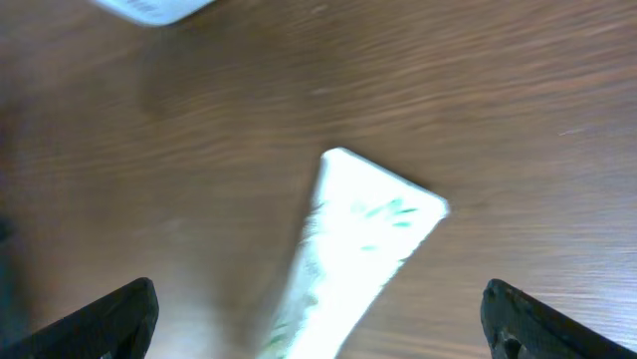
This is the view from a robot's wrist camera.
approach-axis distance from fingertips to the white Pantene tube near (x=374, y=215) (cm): 10.9
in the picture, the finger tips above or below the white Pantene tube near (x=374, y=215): below
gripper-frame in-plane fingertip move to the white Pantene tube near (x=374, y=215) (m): right 0.038, then down 0.038
